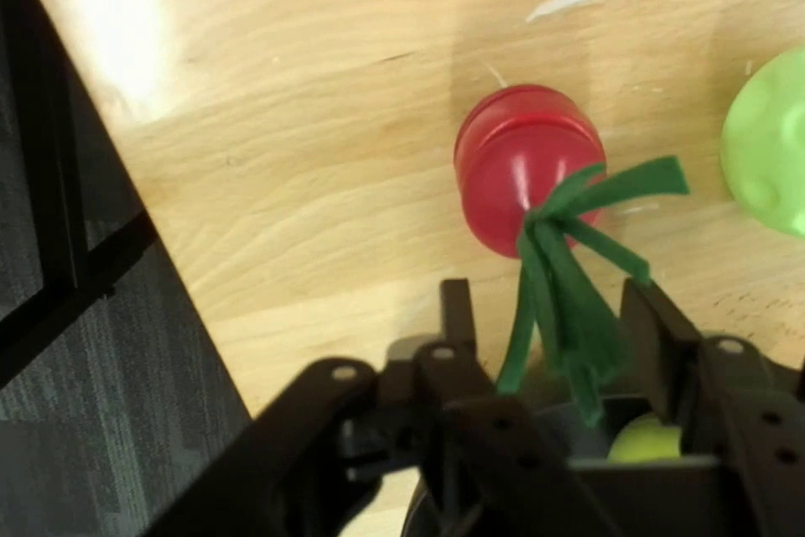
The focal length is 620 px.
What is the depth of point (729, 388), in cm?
10.3
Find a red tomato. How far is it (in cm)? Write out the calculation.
Position in the image: (529, 141)
Edge pixels: (465, 215), (570, 100)
Size in pixels = sqrt((570 - 465)^2 + (215 - 100)^2) = 156 px
Real size ≈ 5.1 cm
Distance = focal length * real size / size in pixels = 620 * 5.1 / 156 = 20.3 cm
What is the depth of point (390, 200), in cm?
23.3
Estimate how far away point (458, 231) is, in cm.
23.7
